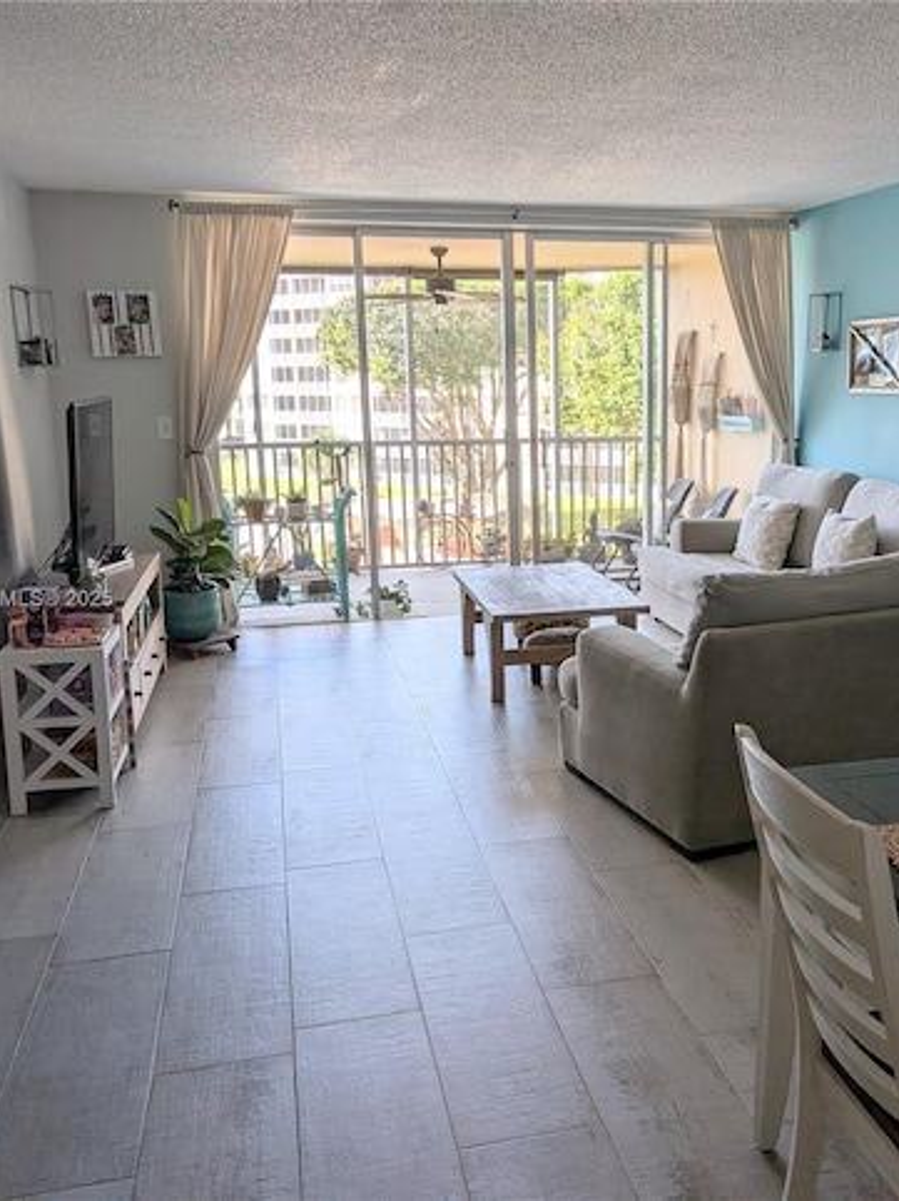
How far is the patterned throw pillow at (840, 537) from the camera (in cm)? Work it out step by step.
Edge pixels: (814, 541), (878, 541)
Physical size ≈ 30.9 cm
Size in the image = 878 − 814 = 64 px
Focal length ≈ 1070 px
Depth = focal length × physical size ÷ size in the image = 1070 × 30.9 ÷ 64 = 516.6 cm
